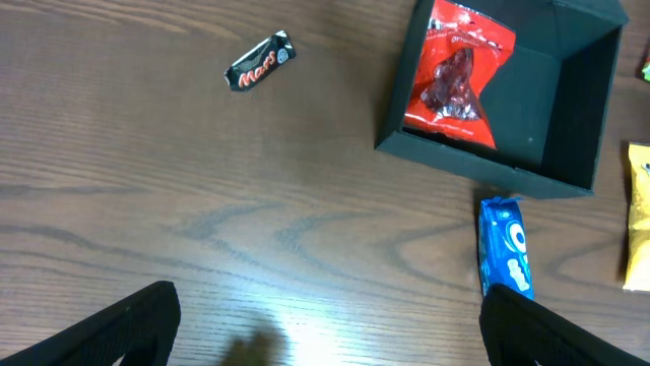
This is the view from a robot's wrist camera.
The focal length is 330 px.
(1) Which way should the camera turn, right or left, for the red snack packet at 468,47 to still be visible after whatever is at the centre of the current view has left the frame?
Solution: right
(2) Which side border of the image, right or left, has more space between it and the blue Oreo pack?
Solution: left
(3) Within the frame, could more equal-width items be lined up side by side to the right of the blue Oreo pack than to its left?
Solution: no
